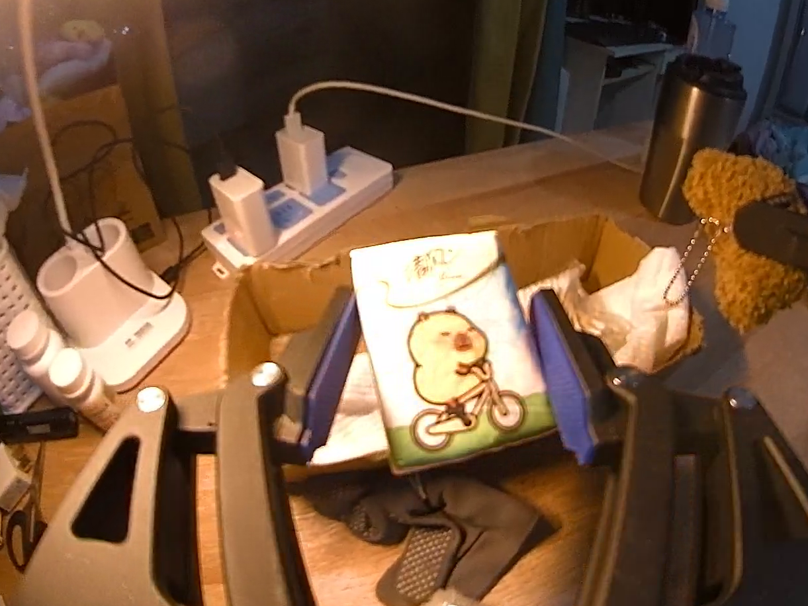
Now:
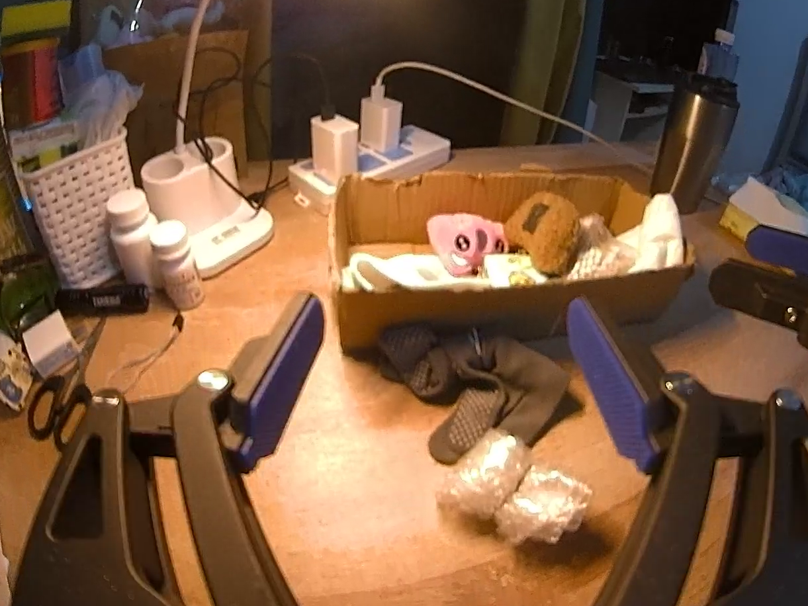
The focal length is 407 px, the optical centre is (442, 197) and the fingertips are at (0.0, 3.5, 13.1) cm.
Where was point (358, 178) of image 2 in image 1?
[260, 267]
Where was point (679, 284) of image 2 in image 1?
[682, 362]
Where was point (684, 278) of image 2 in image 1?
[690, 355]
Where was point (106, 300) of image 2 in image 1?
[39, 428]
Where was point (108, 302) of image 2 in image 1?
[41, 430]
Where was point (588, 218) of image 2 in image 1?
[563, 277]
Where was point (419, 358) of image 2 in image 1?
[353, 505]
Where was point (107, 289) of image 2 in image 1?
[37, 415]
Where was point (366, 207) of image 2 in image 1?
[278, 296]
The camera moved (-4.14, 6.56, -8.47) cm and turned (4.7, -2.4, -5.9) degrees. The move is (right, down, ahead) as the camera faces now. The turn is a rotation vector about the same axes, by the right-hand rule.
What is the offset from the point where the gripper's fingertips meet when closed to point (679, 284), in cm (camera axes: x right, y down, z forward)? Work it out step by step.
In image 1: (682, 362)
Lens distortion: too large to triangulate
Estimated depth ~ 27.1 cm
Right of the camera ~ 18.3 cm
Down from the camera ~ 6.7 cm
From the fingertips = (right, down, depth) - fingertips = (18.3, 6.7, 27.1) - (0.0, 3.5, 13.1) = (18.3, 3.2, 14.0) cm
Between the fingers? no
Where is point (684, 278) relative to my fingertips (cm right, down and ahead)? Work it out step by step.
In image 1: (690, 355)
Lens distortion: too large to triangulate
Estimated depth ~ 26.7 cm
Right of the camera ~ 18.5 cm
Down from the camera ~ 6.2 cm
From the fingertips = (right, down, depth) - fingertips = (18.5, 6.2, 26.7) - (0.0, 3.5, 13.1) = (18.5, 2.7, 13.6) cm
Between the fingers? no
